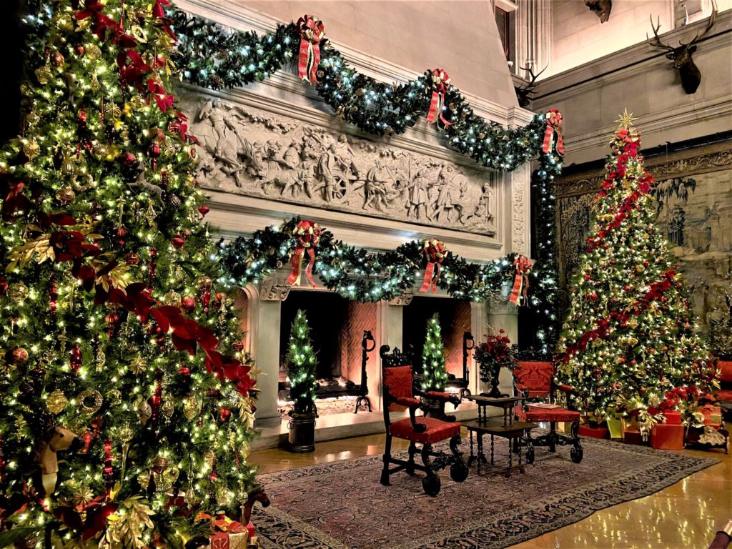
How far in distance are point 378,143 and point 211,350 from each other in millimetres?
6390

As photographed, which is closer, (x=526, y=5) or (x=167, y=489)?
(x=167, y=489)

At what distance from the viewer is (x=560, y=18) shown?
42.0 feet

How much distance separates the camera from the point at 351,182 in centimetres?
770

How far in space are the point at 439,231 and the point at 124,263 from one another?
6.58m

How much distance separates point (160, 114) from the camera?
307cm

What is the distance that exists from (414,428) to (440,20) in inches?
303

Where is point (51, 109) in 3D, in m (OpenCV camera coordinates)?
(-1.65, -0.87, 2.73)

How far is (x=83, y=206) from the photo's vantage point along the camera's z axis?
2670 millimetres

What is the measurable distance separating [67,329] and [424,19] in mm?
8481

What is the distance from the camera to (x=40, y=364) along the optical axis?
2.47 m

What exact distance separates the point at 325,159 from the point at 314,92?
37.6 inches

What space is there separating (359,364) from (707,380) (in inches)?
199

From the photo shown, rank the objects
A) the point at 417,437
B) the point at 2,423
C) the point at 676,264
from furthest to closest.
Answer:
the point at 676,264, the point at 417,437, the point at 2,423

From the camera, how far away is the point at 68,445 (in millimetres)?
2277

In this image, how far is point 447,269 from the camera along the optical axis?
7.94 metres

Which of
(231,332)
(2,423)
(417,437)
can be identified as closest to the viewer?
(2,423)

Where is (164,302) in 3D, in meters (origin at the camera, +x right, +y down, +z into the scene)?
(-1.12, 0.16, 2.87)

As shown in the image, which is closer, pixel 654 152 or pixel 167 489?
pixel 167 489

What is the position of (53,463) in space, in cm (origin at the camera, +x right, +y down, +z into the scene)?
(-137, 83, 228)

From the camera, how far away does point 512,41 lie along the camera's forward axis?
43.4ft

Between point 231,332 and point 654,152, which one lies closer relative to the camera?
point 231,332

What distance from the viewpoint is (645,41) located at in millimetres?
10648
